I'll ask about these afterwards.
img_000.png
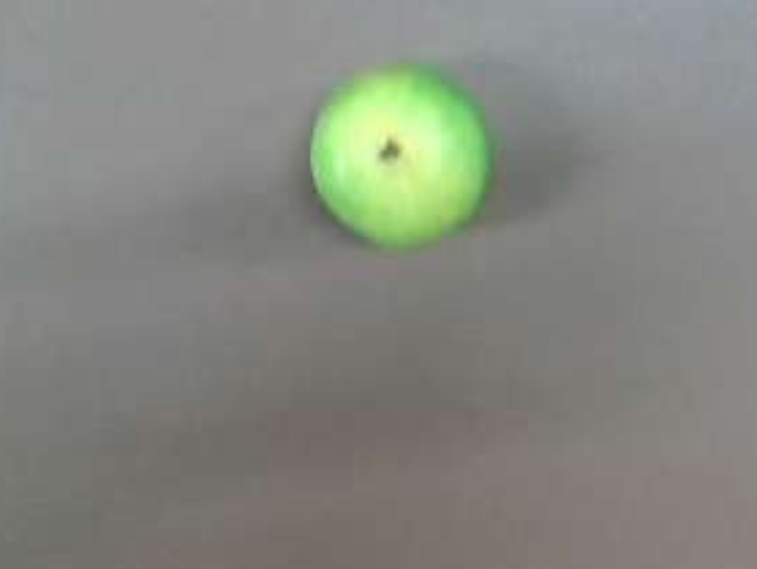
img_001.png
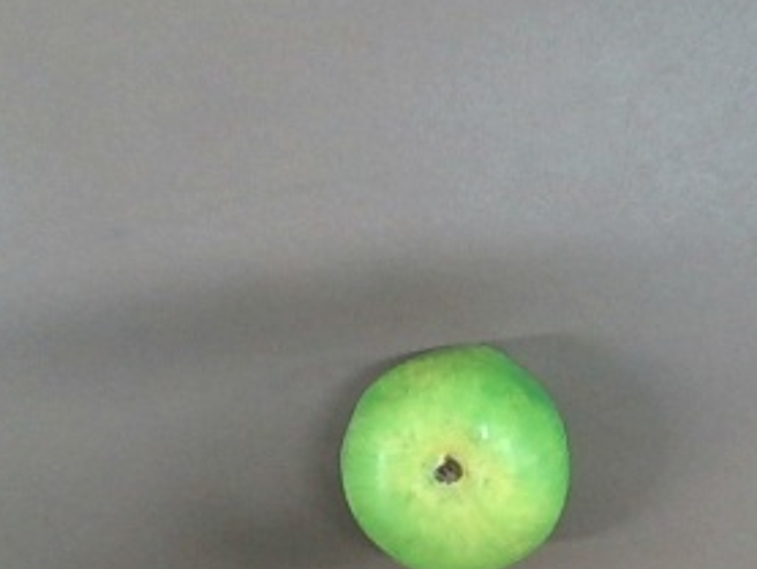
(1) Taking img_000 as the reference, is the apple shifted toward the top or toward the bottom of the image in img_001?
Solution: Toward the bottom.
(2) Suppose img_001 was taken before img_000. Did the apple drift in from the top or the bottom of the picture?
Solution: The bottom.
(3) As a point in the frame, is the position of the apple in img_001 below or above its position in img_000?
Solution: Below.
